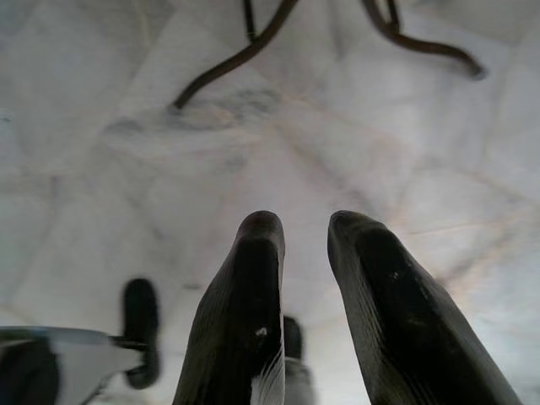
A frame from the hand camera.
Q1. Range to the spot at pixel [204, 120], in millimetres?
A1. 746 mm

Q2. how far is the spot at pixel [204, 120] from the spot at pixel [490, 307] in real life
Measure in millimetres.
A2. 667 mm

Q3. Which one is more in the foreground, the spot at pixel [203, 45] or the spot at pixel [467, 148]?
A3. the spot at pixel [467, 148]

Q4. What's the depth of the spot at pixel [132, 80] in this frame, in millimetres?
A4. 826 mm

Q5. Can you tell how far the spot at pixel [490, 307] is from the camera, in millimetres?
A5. 609 mm

